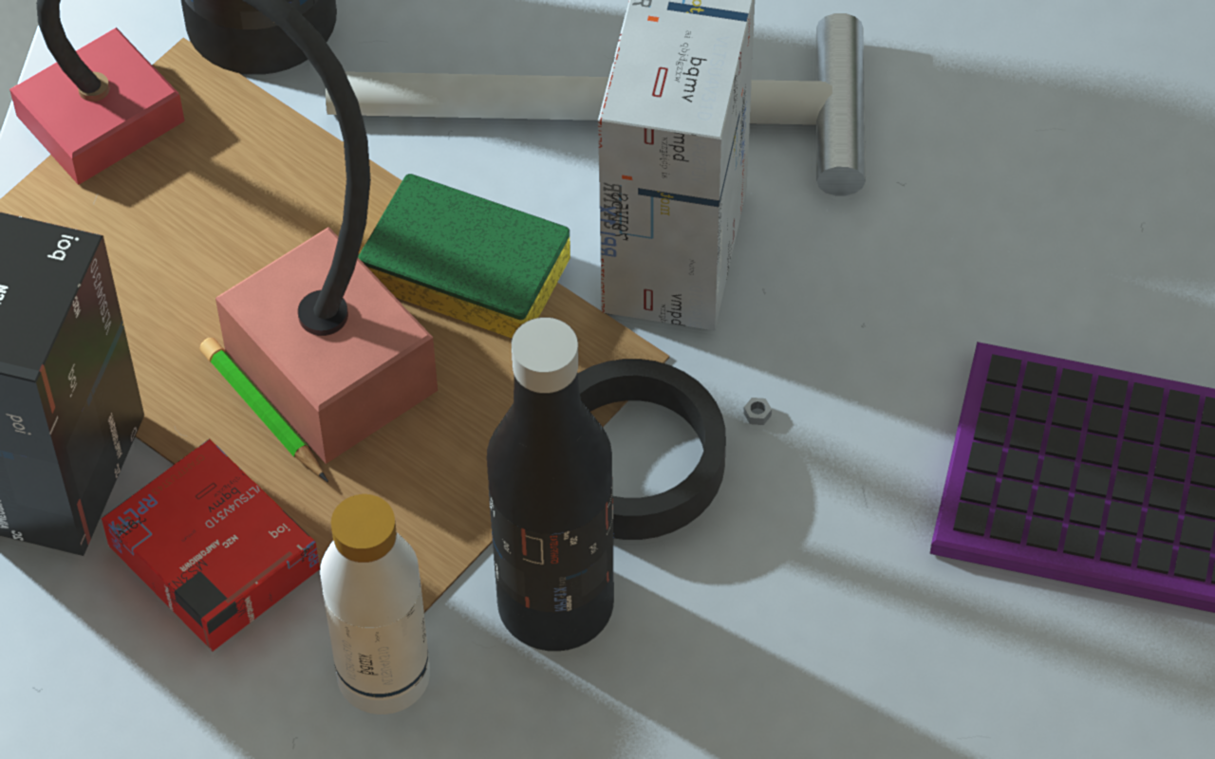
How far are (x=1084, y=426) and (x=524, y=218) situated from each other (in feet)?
1.054

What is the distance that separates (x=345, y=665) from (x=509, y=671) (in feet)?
0.297

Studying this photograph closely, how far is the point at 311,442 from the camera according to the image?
5.637ft

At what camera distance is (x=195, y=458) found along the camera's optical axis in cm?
168.9

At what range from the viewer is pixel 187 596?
1643 mm

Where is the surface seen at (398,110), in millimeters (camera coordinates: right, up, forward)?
(-118, 151, 1838)

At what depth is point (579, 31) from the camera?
188.7 centimetres

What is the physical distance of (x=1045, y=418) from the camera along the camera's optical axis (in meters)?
1.715

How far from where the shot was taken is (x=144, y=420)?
173.7 cm

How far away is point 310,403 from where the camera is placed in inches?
66.14

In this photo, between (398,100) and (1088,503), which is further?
(398,100)

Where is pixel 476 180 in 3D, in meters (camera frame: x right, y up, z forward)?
(-0.073, 0.111, 1.828)

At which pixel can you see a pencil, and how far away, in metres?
(260,404), 1.731 metres

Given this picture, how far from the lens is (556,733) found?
1633mm

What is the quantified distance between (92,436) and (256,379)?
0.369ft

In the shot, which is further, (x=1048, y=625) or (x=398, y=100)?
(x=398, y=100)

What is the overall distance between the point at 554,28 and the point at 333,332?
0.925 ft

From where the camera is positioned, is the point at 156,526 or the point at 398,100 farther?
the point at 398,100
